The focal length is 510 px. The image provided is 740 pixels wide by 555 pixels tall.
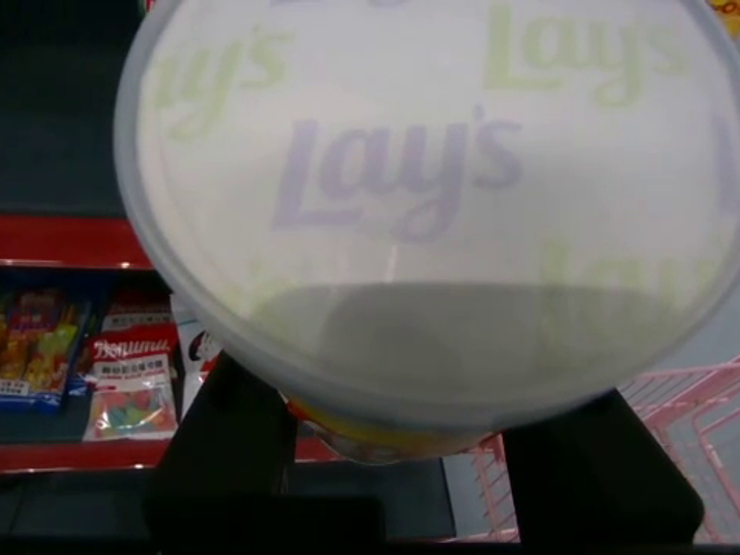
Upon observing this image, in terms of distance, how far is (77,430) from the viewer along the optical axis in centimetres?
69.2

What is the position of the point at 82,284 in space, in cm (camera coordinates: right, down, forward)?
(-47.5, 1.2, 81.8)

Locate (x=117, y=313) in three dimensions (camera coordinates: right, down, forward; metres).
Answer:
(-0.411, 0.059, 0.808)

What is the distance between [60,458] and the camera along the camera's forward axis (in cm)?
68.4

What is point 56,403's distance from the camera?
0.695 m

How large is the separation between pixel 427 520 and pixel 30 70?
3.625ft

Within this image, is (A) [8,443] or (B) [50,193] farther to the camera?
(A) [8,443]

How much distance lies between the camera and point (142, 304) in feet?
2.707

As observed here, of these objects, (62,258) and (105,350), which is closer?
(62,258)

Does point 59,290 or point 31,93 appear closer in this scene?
point 31,93

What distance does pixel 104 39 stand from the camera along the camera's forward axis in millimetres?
580

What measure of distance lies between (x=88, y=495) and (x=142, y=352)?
47.9 centimetres

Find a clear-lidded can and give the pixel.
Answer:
(437,185)

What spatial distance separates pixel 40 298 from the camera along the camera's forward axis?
780 mm

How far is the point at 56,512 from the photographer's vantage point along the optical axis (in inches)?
38.41

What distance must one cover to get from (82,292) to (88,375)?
0.504 feet

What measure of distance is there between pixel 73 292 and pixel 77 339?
9.2 cm

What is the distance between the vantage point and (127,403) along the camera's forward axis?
0.713 metres
